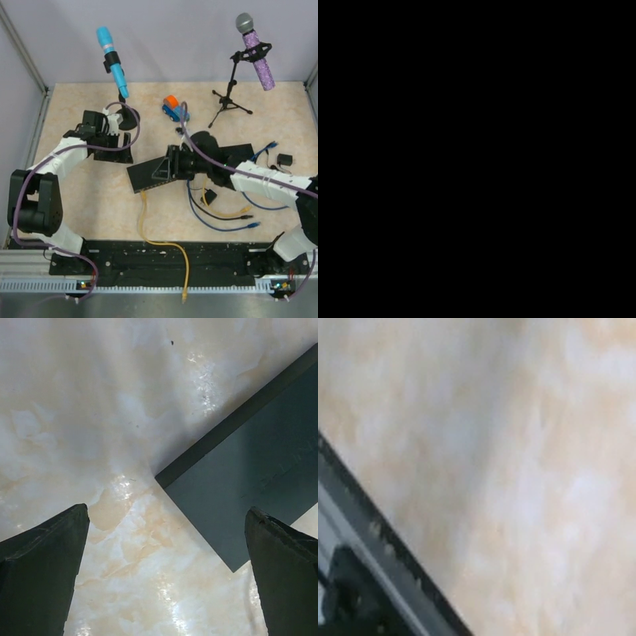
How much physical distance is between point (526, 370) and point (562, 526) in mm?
84

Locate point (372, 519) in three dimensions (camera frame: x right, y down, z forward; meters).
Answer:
(-0.075, 0.032, 0.513)

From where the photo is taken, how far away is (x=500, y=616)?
0.384 m

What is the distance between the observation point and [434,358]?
1.435 ft

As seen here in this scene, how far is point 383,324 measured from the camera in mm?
490

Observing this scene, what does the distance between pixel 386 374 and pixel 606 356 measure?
0.692ft

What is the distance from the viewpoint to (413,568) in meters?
0.465

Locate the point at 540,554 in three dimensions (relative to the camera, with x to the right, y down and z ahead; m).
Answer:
(0.033, 0.041, 0.355)

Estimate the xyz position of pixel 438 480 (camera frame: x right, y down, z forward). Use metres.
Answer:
(-0.022, 0.003, 0.435)

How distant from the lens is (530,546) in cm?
36.0

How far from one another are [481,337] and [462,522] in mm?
106

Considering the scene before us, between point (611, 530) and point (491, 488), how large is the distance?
0.097 metres

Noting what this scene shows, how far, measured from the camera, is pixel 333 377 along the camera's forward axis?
560 mm

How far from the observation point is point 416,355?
45.7 centimetres

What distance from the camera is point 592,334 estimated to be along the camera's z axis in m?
0.323

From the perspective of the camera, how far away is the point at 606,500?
0.314 metres

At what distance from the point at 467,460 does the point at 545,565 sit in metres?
0.089

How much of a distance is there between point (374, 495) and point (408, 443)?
63mm
